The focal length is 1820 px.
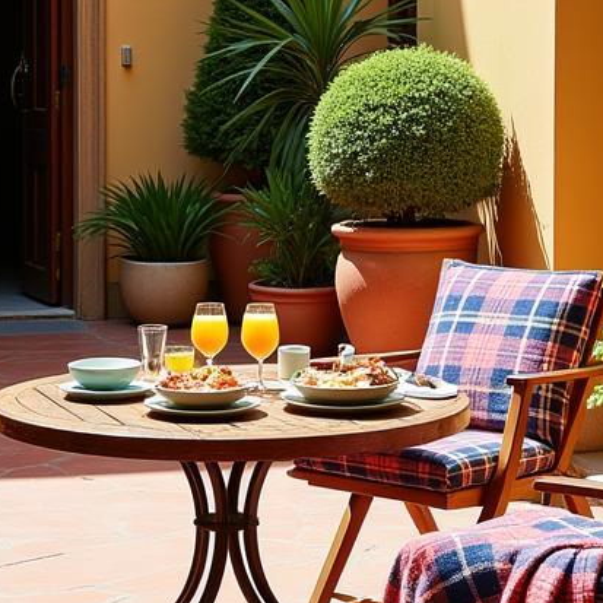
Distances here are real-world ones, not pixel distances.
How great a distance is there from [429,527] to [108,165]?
18.0ft

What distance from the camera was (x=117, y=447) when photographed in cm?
364

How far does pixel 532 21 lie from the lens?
22.2 ft

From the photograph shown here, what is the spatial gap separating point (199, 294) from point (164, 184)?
70cm

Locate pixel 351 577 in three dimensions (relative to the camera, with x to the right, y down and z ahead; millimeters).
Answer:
(136, 760, 5145)

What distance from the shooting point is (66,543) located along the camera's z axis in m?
5.50

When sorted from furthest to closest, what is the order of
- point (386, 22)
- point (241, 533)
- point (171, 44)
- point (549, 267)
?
point (171, 44) → point (386, 22) → point (549, 267) → point (241, 533)

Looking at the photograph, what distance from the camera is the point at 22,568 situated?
5.22 meters

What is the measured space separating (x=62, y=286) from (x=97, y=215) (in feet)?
1.97

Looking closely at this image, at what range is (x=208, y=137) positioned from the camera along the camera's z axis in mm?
9459

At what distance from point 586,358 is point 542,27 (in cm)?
215

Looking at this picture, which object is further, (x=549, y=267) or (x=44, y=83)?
(x=44, y=83)

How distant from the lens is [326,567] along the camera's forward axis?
15.4ft

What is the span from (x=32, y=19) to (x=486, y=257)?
400 centimetres

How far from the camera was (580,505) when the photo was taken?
4.63 meters

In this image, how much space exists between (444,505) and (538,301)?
0.75m

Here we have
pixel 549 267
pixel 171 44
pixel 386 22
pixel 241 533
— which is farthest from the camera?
pixel 171 44

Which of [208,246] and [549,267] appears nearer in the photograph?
[549,267]

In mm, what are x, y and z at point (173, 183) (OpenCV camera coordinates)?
(-697, -640, 9850)

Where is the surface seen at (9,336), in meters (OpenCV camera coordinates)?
(-1.50, 0.18, 9.38)

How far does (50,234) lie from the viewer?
10067mm

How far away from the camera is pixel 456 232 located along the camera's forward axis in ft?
23.2
